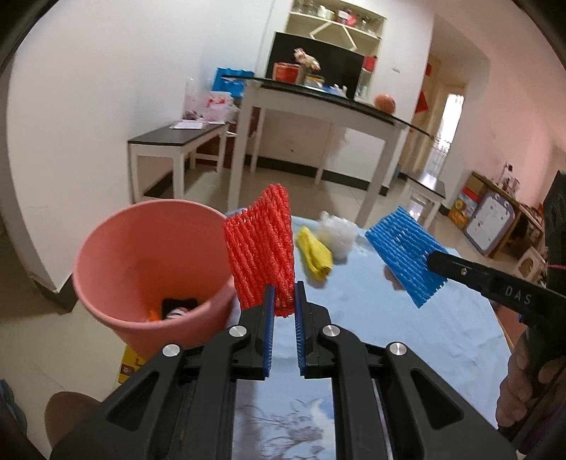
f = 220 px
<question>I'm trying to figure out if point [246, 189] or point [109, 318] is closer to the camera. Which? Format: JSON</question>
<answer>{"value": "point [109, 318]"}</answer>
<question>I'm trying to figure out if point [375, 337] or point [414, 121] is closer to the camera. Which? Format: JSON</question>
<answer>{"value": "point [375, 337]"}</answer>
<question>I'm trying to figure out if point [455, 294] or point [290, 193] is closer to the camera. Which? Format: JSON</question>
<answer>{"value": "point [455, 294]"}</answer>
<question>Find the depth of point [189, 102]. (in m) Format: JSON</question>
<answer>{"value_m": 1.27}</answer>
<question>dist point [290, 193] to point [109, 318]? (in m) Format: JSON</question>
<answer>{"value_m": 1.60}</answer>
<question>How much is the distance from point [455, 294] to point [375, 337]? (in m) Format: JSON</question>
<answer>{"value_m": 0.23}</answer>
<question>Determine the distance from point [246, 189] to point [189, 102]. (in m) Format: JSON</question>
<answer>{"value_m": 0.82}</answer>
